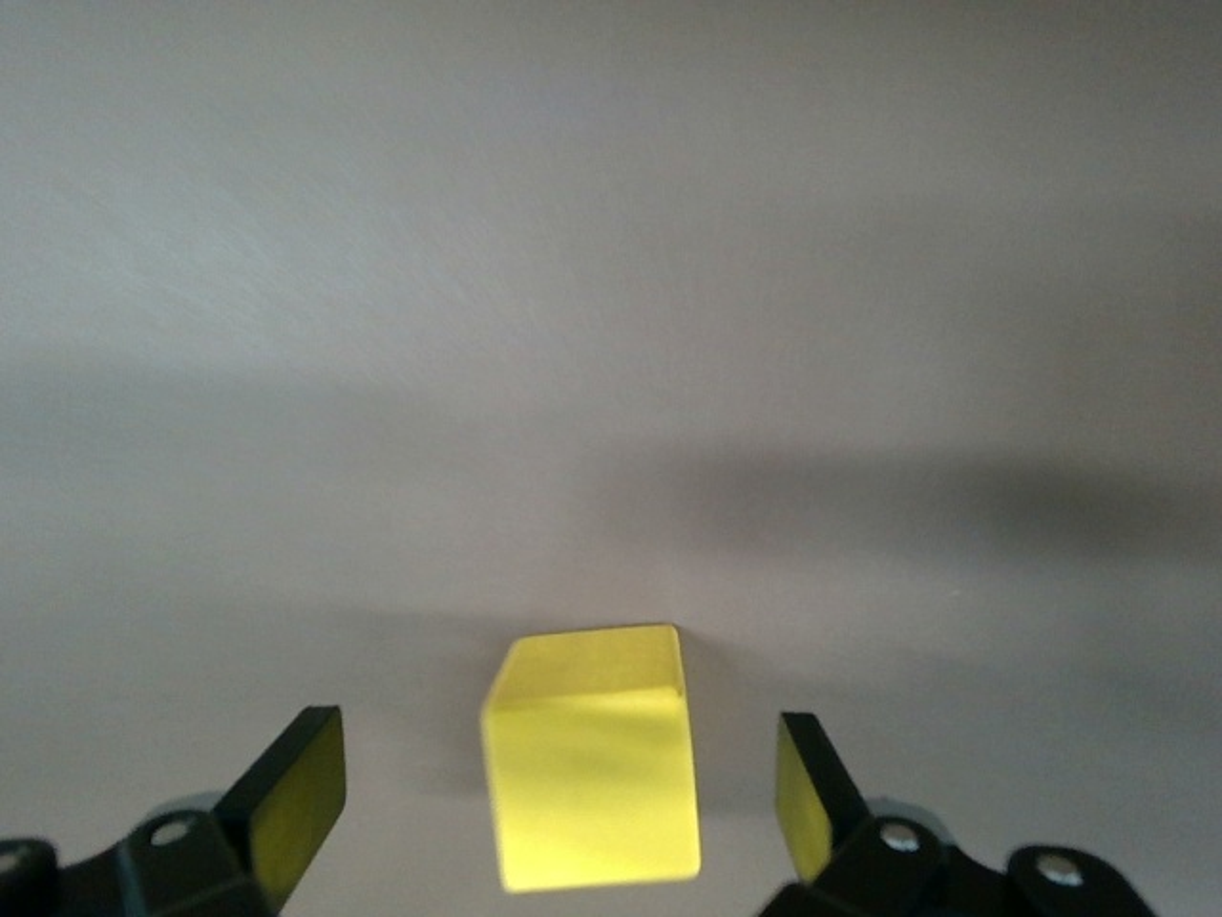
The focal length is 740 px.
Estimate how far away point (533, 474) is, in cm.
22.1
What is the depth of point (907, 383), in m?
0.214
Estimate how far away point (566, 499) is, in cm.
22.1
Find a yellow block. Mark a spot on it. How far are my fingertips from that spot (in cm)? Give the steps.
Where the fingertips would meet: at (567, 730), depth ≈ 16.4 cm
Yellow block: at (589, 784), depth ≈ 18.1 cm
Ahead = object depth - fingertip depth = 18.1 - 16.4 = 1.7 cm
Right of the fingertips ≈ 0.4 cm
Down from the fingertips ≈ 2.0 cm
Total distance = sqrt(ahead^2 + right^2 + down^2) = sqrt(1.7^2 + 0.4^2 + 2.0^2) = 2.7 cm
